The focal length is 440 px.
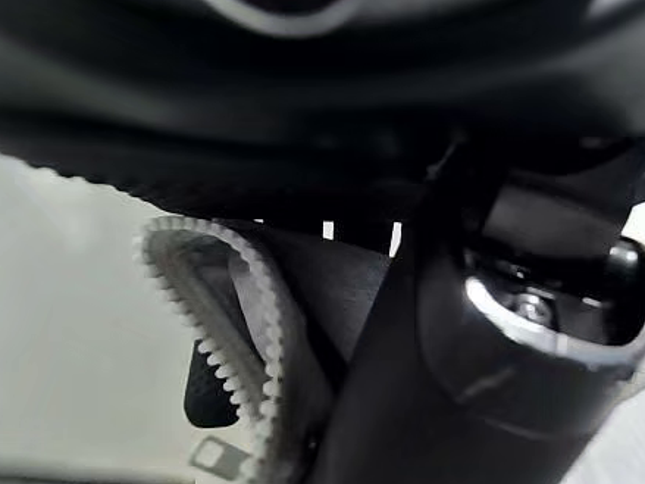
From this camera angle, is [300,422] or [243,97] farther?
[300,422]

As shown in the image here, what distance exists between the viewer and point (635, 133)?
0.067 meters

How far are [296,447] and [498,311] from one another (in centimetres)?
6.5

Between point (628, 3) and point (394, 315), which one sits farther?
point (394, 315)

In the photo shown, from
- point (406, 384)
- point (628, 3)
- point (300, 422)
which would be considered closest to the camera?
point (628, 3)

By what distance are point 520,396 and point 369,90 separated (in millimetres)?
52

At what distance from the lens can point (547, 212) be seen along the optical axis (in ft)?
0.224

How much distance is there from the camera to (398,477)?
3.25 inches

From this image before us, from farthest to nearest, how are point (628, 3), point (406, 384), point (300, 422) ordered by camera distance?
point (300, 422)
point (406, 384)
point (628, 3)

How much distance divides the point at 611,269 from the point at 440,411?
0.123 feet

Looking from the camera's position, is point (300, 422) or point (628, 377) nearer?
point (628, 377)

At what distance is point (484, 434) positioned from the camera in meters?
0.073

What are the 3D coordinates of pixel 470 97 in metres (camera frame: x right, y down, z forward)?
(0.022, -0.021, 0.065)

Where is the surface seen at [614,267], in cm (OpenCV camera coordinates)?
(4.9, 0.4, 7.1)

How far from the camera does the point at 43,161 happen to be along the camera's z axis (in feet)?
0.254

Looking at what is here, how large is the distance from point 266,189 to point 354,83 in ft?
0.091

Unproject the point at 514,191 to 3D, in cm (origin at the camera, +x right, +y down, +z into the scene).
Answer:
(3.0, -0.8, 6.7)

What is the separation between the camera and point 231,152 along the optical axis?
0.074 meters

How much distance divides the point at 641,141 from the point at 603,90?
0.039 feet

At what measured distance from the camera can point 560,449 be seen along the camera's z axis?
0.072m

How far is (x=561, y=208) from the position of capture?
0.067 meters

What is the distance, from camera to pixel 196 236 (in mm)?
102
